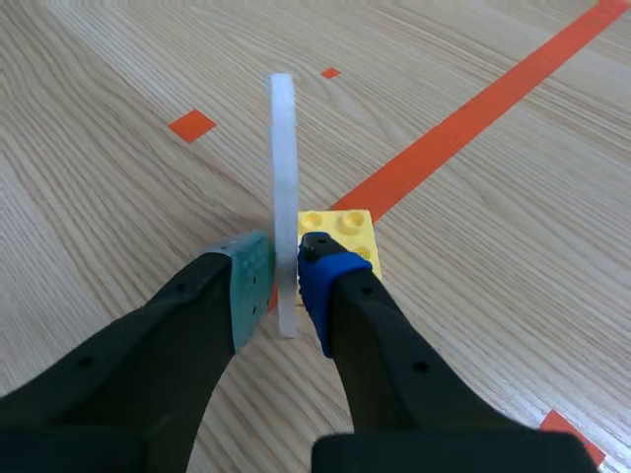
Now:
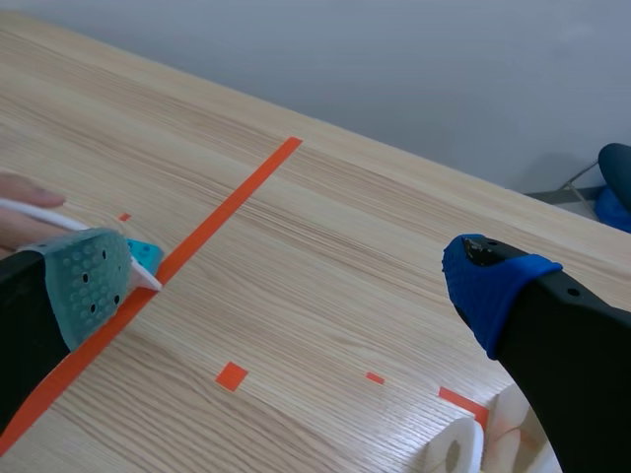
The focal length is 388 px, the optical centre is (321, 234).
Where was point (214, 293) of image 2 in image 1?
[499, 239]
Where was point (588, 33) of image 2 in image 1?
out of view
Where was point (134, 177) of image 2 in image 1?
[347, 19]
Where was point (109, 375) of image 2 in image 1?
[284, 364]
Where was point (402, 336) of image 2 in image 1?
out of view
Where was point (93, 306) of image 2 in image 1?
on the gripper
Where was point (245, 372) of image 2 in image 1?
[595, 455]
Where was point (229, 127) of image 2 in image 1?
out of view
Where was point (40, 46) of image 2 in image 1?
out of view
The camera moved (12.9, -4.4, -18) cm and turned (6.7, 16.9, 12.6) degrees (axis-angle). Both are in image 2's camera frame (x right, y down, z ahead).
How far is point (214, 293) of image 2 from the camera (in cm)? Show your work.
Match in image 1: (499, 239)
Lens distortion: small
With the camera's turn undone = (499, 239) rotated by (-6.7, -16.9, -12.6) degrees = (377, 258)
Shift in x = 377 - 214 = 163 px
Pixels from centre = 377 - 321 = 56 px
Depth = (focal length * move right - pixels from centre * move ahead) / shift = (388 * 12.9 - 56 * (-18)) / 163 = (5005.2 - (-1008)) / 163 = 6013.2 / 163 = 36.9 cm
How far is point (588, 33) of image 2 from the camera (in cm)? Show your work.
Match in image 1: out of view, so can't triangulate
Depth by eye ≈ 104.5 cm
